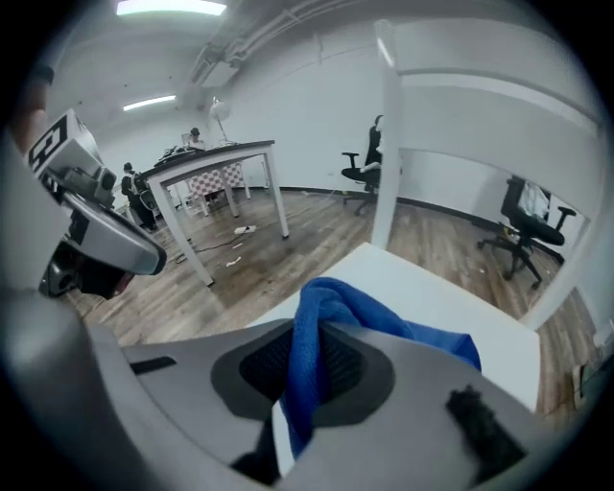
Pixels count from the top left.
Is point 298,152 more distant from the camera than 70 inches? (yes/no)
Yes.
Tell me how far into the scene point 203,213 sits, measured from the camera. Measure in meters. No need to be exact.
2.42 meters.
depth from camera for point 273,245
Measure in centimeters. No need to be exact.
116 centimeters.
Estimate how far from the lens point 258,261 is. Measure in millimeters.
1015 millimeters.
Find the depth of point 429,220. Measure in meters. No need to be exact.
1.29 meters.
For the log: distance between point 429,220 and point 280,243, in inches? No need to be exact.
62 inches.
